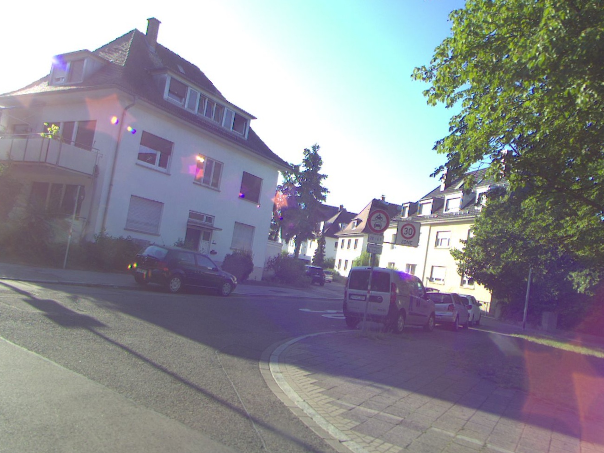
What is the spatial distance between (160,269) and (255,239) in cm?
1254

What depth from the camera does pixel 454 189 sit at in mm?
46707

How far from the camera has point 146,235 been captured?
20.8 metres

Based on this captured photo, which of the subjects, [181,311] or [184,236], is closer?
[181,311]

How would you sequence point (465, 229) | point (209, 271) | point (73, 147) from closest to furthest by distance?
point (209, 271), point (73, 147), point (465, 229)

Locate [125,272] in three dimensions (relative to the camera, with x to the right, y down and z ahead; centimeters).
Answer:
(-678, 171, 1774)

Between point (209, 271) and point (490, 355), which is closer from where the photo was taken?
point (490, 355)

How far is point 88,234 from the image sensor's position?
62.2ft

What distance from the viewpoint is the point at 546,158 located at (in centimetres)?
786

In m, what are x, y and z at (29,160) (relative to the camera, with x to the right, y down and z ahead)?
(-10.47, -2.42, 18.12)

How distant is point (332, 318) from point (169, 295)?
5372 millimetres

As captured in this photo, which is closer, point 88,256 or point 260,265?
point 88,256

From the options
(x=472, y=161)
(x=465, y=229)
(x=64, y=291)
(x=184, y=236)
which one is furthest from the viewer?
(x=465, y=229)

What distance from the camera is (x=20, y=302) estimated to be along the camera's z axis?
8.56 metres

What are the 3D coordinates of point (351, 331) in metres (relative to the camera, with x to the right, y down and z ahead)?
(1.38, 2.77, 12.32)

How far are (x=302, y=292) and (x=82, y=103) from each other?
45.8 feet

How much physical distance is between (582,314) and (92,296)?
81.2ft

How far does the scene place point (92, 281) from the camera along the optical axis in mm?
14380

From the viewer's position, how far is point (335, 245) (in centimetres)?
7765

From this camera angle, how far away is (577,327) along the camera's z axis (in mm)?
24755

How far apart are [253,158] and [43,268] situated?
13474 mm

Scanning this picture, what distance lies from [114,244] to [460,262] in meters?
22.6

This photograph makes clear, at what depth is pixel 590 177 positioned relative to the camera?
11.4 metres
